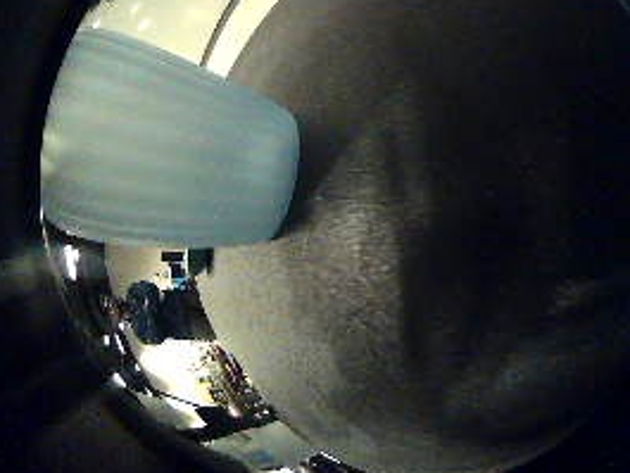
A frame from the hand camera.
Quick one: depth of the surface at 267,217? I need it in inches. about 3.3 inches
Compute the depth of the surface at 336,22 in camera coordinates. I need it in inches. about 2.5 inches
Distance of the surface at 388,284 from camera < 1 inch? no
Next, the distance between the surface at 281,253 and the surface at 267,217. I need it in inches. about 0.9 inches
